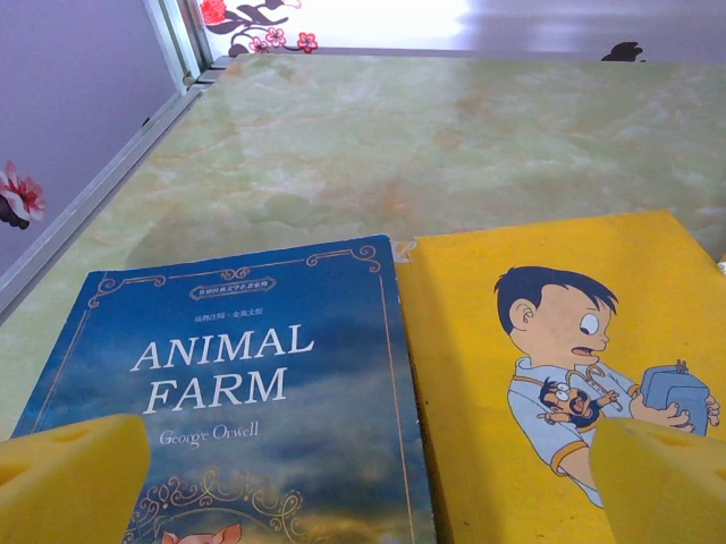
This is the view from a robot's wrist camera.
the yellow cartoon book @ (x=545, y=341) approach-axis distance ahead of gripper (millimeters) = 73
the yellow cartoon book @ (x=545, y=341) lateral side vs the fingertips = right
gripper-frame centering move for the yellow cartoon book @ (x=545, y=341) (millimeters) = right by 70 and down by 38
